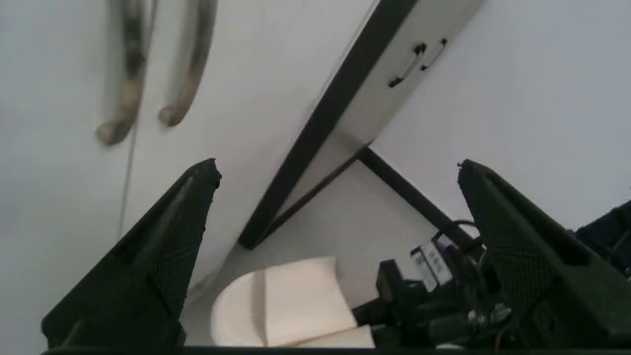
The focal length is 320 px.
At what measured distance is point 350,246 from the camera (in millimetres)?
1092

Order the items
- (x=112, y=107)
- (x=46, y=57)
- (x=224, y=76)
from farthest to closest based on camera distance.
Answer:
(x=224, y=76) → (x=112, y=107) → (x=46, y=57)

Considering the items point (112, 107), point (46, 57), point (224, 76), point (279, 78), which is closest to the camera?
point (46, 57)

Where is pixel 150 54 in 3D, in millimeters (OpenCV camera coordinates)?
(-86, -67, 168)

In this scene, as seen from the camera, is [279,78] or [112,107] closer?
[112,107]

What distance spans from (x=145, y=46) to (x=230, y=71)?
3.64 inches

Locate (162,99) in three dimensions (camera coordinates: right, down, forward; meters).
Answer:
(-0.093, -0.051, 0.196)

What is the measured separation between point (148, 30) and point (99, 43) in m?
0.03

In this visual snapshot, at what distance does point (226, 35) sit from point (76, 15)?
10.2cm

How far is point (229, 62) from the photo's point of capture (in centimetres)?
24.1

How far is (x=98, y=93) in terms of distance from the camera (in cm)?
15.6

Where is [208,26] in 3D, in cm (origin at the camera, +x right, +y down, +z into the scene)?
(-6.3, -9.3, 19.1)

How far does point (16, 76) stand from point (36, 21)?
2.3 cm

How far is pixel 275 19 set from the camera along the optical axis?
0.26 metres

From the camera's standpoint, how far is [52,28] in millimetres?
121

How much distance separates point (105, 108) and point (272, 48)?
0.16 meters

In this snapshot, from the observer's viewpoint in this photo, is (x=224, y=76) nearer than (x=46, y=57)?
No

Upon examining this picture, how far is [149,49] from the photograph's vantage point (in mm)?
165

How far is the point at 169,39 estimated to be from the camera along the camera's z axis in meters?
0.17

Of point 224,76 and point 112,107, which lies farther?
point 224,76

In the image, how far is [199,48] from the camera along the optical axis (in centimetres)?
19.6

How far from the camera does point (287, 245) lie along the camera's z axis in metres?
1.06
